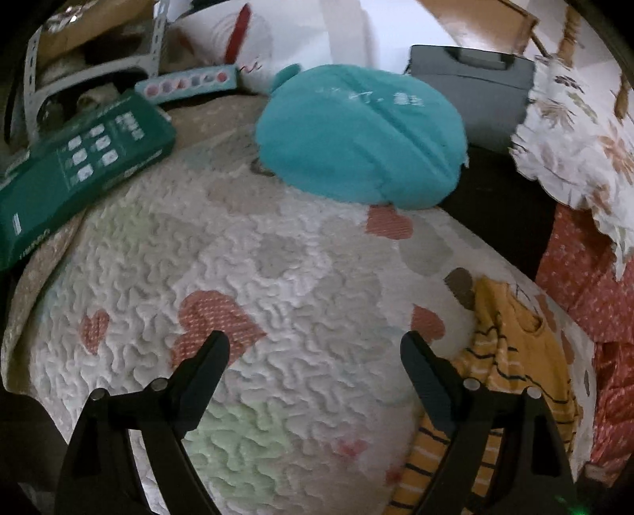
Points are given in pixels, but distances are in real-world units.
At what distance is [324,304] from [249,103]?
17.35 inches

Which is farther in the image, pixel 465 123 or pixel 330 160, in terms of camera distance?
pixel 465 123

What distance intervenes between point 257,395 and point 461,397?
0.173 m

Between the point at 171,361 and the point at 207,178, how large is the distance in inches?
10.40

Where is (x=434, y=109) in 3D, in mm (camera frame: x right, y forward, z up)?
(198, 309, 260)

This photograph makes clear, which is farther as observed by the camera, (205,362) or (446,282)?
(446,282)

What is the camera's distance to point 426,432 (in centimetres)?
18.7

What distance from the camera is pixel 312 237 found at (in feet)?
1.056

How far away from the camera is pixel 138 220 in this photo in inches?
9.64

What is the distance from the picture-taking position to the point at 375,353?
0.249m

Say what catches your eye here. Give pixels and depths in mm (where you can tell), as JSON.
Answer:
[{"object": "teal round cushion", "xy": [357, 131], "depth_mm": 307}, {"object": "shirt", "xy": [515, 357], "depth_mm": 238}, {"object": "grey case", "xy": [476, 87], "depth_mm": 329}, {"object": "green box", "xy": [79, 166]}, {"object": "mat", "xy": [277, 297], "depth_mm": 257}]

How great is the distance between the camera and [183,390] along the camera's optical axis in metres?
0.066

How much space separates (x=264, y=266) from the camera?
0.900ft

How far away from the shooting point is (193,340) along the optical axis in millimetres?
199

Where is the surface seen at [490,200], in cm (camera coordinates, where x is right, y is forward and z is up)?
(39.0, 42.6, 14.6)

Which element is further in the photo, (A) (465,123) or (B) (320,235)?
(A) (465,123)

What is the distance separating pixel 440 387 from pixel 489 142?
546 mm

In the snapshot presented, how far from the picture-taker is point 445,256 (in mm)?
376
